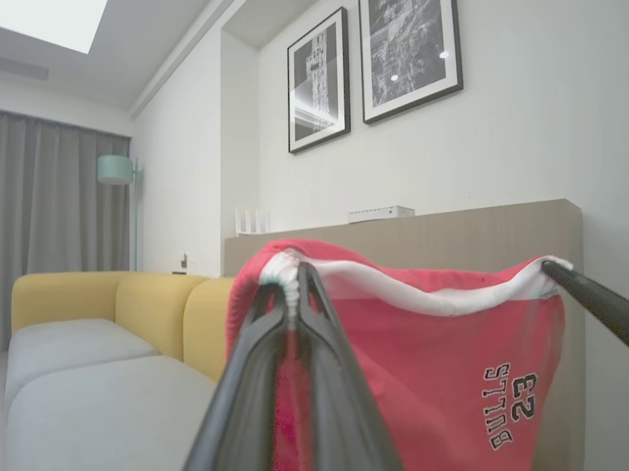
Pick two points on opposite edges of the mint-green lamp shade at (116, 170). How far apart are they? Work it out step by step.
Real size ≈ 30.1 cm
Edges: (97, 170), (133, 170)
Size in pixels = 133 - 97 = 36 px
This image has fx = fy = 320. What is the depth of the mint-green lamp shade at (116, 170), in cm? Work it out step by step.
Distance = focal length · real size / size in pixels = 320 · 30.1 / 36 = 267.6 cm
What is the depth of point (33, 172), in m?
2.869
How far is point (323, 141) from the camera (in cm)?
159.9
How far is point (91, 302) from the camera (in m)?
2.330
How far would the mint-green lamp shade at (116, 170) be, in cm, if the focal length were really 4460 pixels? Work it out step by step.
Distance = focal length · real size / size in pixels = 4460 · 30.1 / 36 = 3729.1 cm
